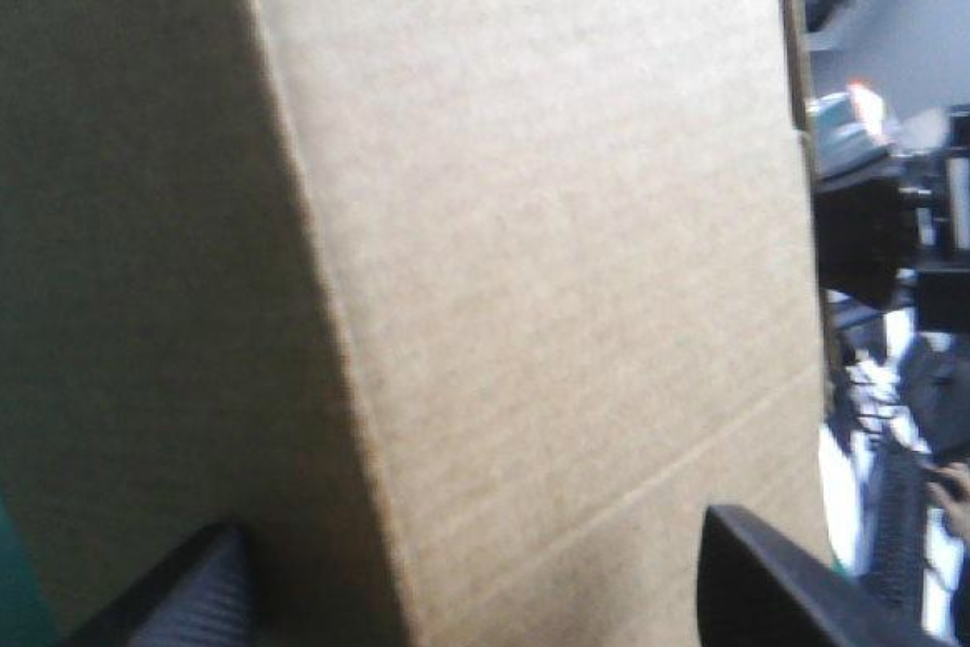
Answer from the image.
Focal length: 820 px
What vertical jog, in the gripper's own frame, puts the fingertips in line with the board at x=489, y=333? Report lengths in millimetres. Up by 34 mm.
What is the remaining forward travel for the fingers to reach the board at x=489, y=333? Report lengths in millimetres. 8 mm.
